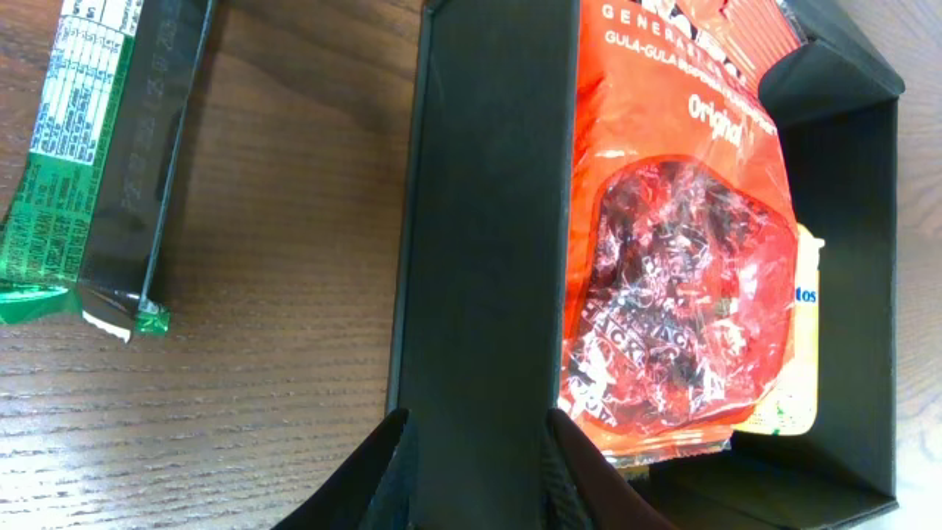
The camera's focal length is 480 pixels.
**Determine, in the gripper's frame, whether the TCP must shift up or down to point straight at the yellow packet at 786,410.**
down

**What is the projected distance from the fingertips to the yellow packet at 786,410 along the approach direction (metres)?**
0.079 m

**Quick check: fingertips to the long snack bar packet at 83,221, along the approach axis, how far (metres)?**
0.031 m

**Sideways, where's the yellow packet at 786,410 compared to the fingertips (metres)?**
right: 0.129 m

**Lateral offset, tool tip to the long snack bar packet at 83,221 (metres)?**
left: 0.089 m

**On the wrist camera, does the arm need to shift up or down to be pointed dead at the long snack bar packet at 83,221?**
up

